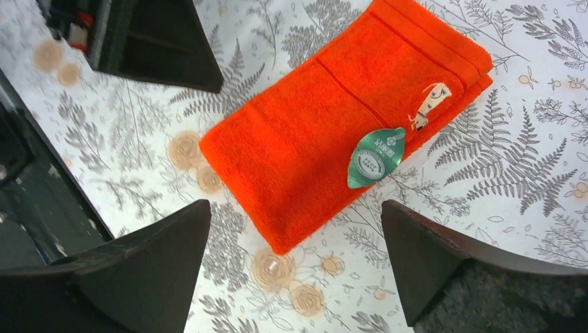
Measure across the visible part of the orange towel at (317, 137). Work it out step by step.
Actual size ~ 24.6 cm
Opposite edges: (238, 200), (453, 30)
Size in pixels = sqrt((453 - 238)**2 + (200 - 30)**2) = 274 px
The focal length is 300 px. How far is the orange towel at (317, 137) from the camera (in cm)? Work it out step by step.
Distance = focal length * actual size / size in pixels = 300 * 24.6 / 274 = 26.9 cm
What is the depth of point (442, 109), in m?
0.259
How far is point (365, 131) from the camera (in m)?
0.261
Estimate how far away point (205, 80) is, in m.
0.205
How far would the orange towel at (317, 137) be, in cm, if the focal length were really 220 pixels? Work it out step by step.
Distance = focal length * actual size / size in pixels = 220 * 24.6 / 274 = 19.8 cm
